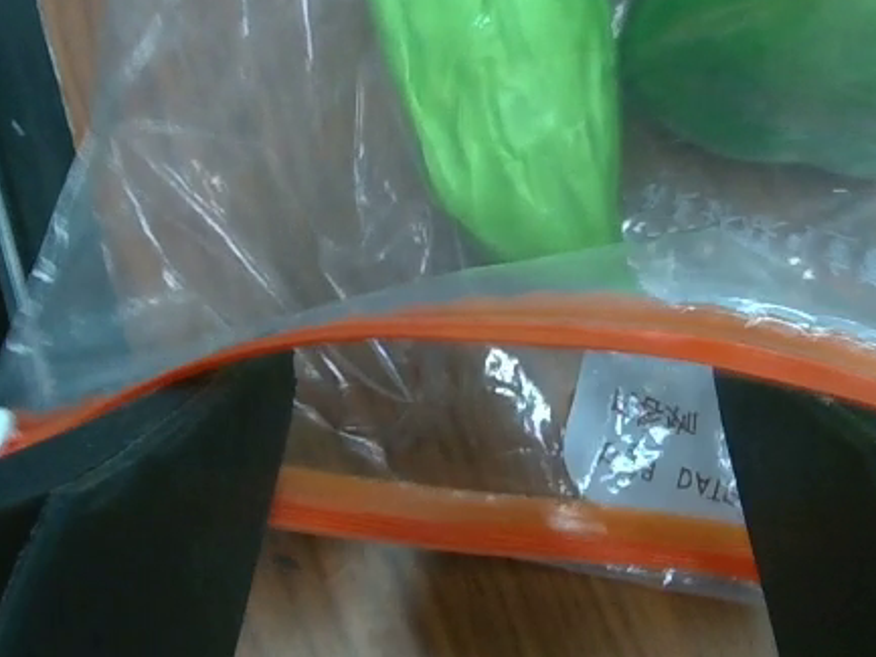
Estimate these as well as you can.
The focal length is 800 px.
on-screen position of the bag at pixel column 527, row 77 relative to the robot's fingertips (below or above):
Above.
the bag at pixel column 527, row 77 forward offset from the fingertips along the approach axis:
0.034 m.
